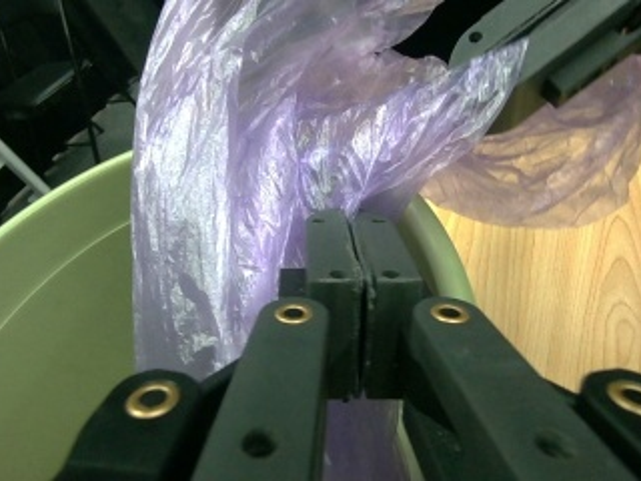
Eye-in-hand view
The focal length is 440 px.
At which pixel can you see a purple plastic bag, and how far away, in cm? (Use NOT_FOUND if it's out of view.)
<237, 151>, 11 cm
What's the range from the camera to the green plastic bin at <7, 331>, in cm? No need to be exact. (Use NOT_FOUND if it's out of view.)
approx. 20 cm
